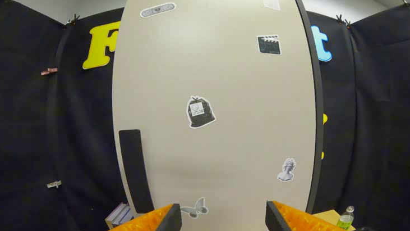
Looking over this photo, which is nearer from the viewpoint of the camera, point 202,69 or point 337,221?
point 202,69

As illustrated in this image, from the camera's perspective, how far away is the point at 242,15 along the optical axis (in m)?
0.29

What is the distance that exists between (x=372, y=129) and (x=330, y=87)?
0.39 metres

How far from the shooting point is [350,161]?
0.84 meters

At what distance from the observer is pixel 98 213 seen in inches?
29.78

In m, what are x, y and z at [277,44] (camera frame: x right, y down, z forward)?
(0.124, -0.147, 0.287)

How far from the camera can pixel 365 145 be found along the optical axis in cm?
74.9

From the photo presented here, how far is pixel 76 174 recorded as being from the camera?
0.74 meters

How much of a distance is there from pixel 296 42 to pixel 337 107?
31.90 inches

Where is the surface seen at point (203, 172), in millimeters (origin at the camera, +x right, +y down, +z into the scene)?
(-4, 106, 288)

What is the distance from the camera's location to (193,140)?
0.940ft

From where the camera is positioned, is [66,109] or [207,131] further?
[66,109]

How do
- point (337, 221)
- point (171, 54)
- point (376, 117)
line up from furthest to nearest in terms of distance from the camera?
point (376, 117) → point (337, 221) → point (171, 54)

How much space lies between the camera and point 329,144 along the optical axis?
858mm

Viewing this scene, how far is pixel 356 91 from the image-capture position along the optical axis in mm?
835

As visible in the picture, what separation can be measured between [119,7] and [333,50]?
1293mm

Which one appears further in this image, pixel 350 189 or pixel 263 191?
pixel 350 189

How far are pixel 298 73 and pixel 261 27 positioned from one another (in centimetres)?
11.7

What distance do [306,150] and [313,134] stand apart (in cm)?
3.5

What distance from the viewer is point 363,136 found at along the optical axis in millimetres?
774

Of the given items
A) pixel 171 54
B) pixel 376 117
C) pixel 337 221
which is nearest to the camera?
pixel 171 54

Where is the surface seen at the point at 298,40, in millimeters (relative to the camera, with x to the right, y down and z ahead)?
(168, -166, 286)

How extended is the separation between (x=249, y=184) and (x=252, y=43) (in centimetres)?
28.1
